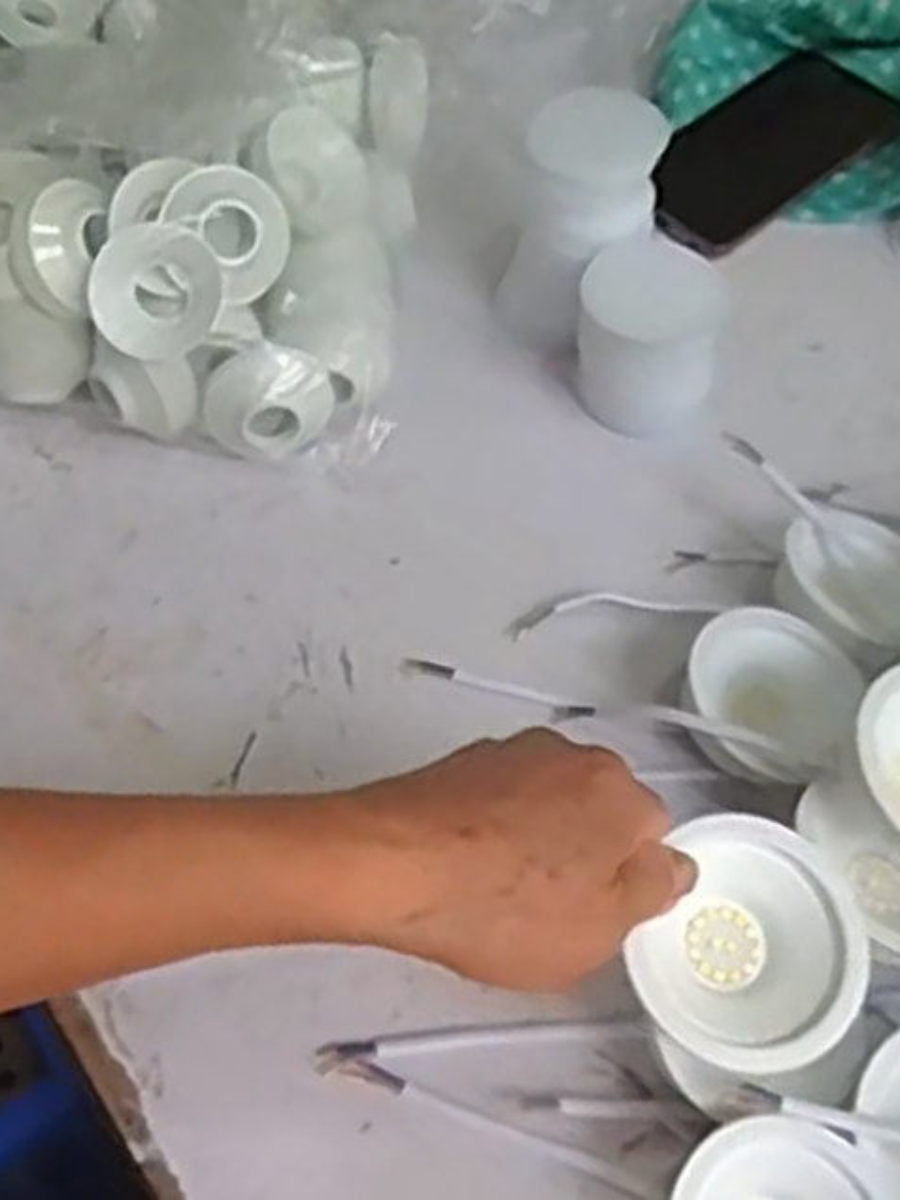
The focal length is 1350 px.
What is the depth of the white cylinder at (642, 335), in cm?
61.8
